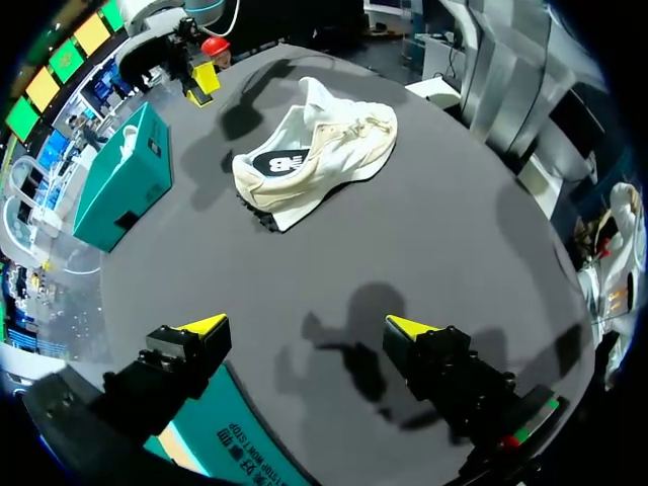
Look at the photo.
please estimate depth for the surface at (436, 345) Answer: It's about 0.063 m away.
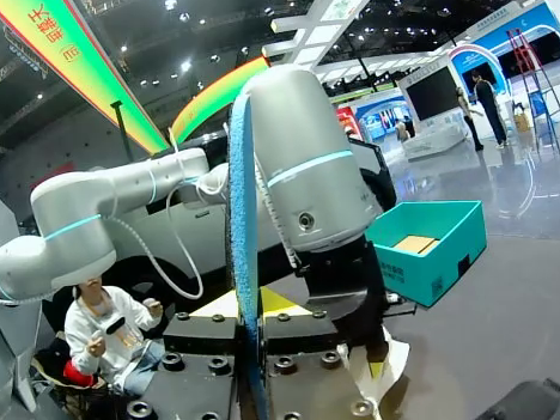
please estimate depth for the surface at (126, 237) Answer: It's about 2.322 m away.
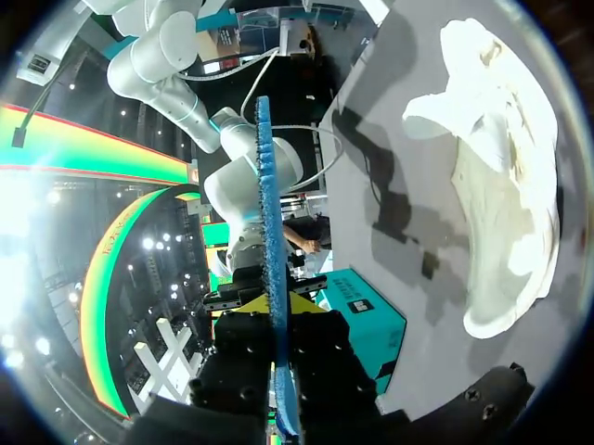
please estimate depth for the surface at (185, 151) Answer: It's about 5.861 m away.
